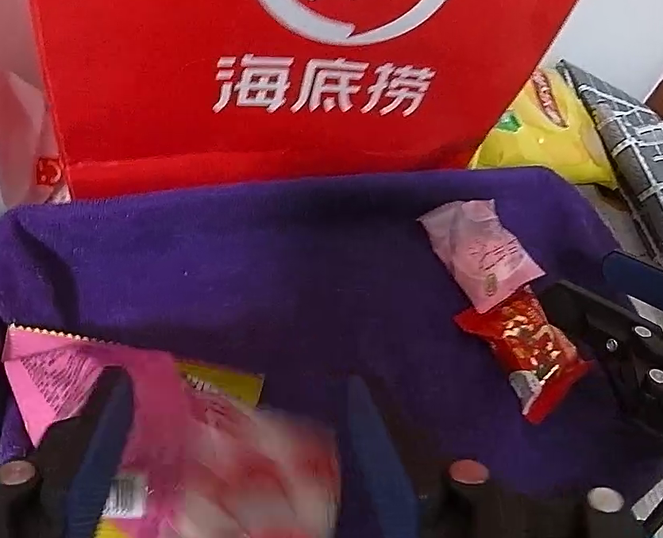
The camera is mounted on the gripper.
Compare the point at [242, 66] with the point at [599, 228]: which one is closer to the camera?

the point at [242, 66]

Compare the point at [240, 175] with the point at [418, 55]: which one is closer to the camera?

the point at [418, 55]

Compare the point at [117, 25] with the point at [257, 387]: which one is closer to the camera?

the point at [117, 25]

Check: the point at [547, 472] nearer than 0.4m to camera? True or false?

true

